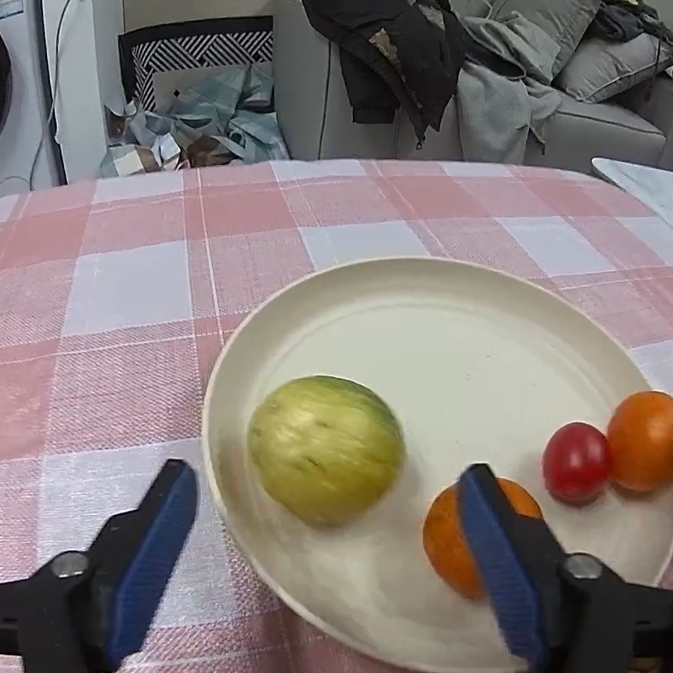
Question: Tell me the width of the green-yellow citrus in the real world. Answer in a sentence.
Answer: The green-yellow citrus is roughly 1.9 inches across.

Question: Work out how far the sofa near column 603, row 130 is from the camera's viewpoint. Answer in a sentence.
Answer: From where the picture was taken, the sofa is about 43.3 inches away.

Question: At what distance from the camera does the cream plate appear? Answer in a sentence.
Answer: The cream plate lies at roughly 9.6 inches from the camera.

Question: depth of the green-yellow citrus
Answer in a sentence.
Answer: The distance from the camera to the green-yellow citrus is 5.4 inches.

